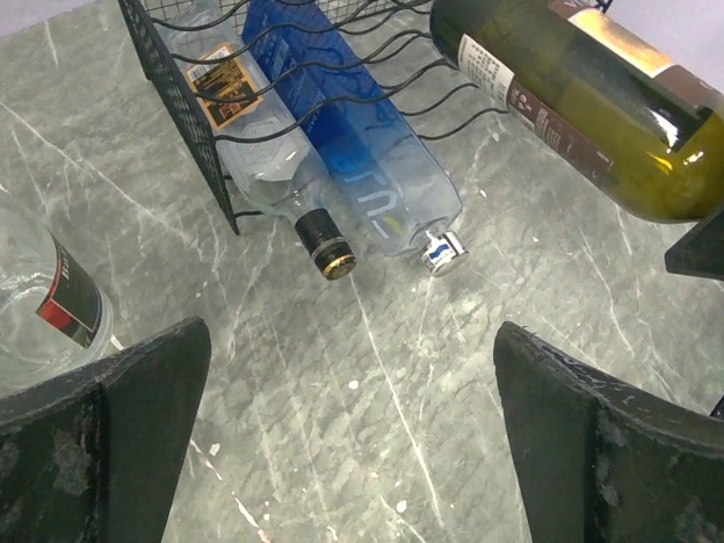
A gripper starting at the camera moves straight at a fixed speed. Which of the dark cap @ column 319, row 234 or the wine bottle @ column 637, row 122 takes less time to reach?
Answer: the wine bottle
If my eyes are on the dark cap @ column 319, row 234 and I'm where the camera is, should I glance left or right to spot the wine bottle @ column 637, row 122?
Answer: right
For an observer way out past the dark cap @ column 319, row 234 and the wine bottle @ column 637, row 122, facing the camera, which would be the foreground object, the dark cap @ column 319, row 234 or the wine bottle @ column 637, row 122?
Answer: the dark cap
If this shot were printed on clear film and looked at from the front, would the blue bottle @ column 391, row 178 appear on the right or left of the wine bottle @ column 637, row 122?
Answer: left
